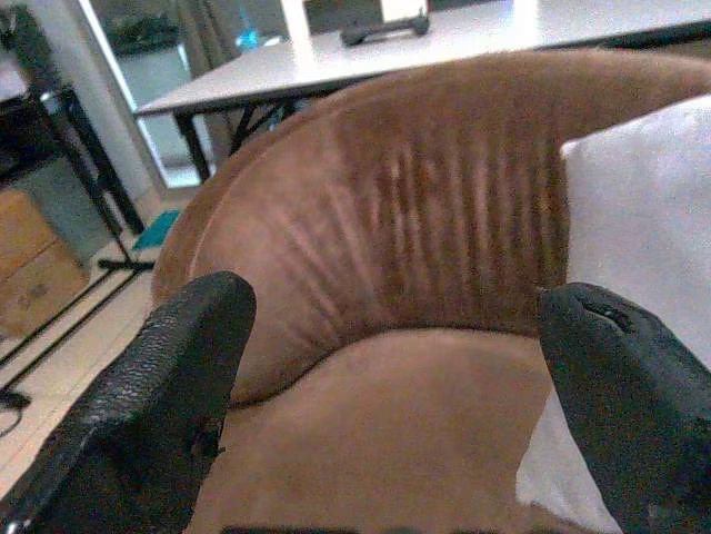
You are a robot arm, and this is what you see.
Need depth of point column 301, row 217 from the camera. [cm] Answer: 64.1 centimetres
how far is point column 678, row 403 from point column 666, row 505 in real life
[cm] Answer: 1.4 centimetres
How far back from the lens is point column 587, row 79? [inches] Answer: 21.9 inches
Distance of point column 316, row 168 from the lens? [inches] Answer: 25.5 inches
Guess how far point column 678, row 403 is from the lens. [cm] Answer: 6.2 centimetres
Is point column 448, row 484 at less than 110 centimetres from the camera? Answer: yes
